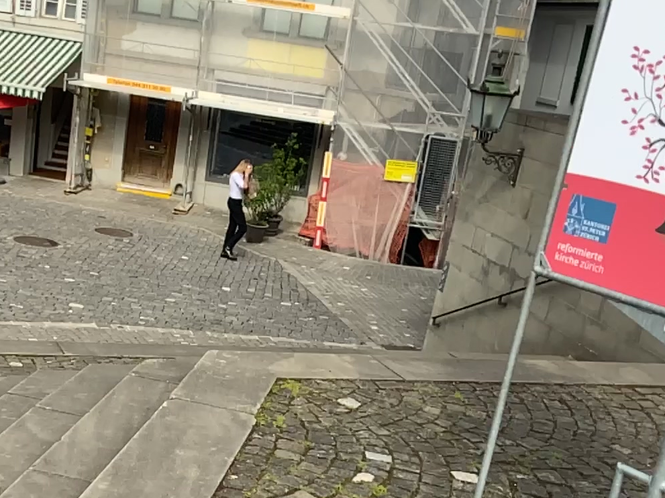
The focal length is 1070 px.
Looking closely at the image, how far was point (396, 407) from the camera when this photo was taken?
4.48m

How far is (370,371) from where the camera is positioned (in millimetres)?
4937

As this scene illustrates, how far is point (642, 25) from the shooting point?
257cm

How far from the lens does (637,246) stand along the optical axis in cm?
253

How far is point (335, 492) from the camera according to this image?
348cm

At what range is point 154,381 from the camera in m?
4.66

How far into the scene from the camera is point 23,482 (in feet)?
11.7
